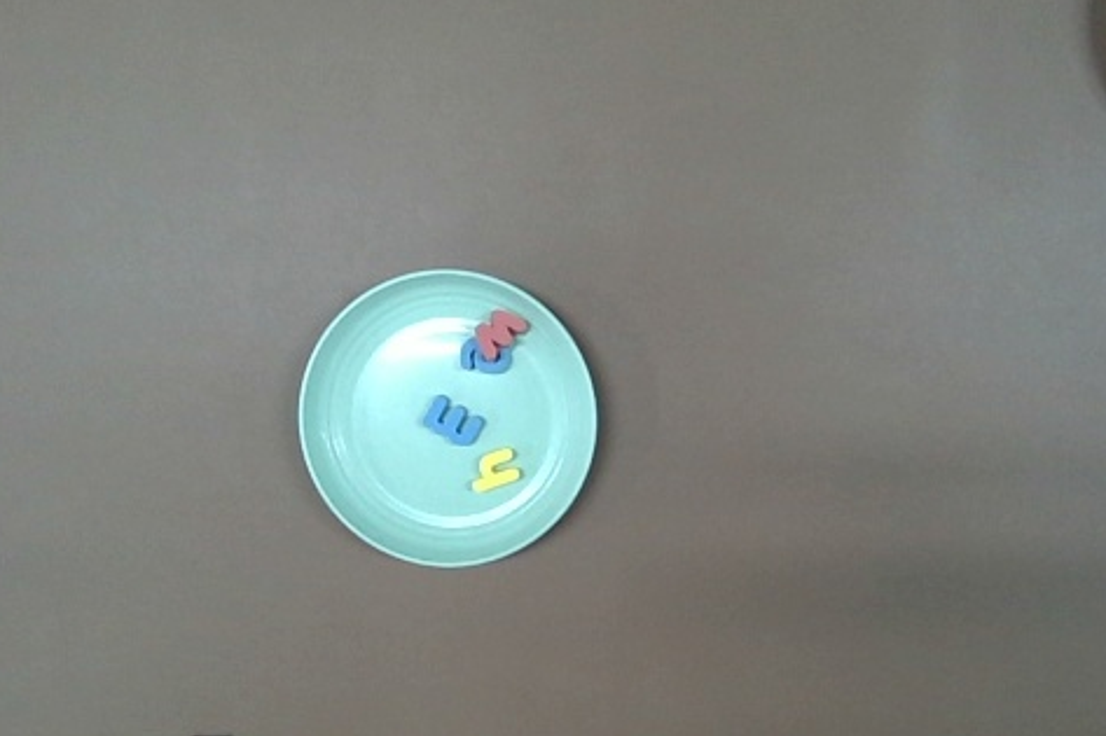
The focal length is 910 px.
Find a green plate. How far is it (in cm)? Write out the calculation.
Position in the image: (396, 473)
Endpoints: (447, 269), (447, 566)
Size in the image = 566 - 269 = 297 px
True size: about 20.0 cm
Distance from the camera = focal length * true size / size in the image = 910 * 20.0 / 297 = 61.3 cm
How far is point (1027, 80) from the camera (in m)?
0.600
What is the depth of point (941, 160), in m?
0.606
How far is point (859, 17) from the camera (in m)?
0.596
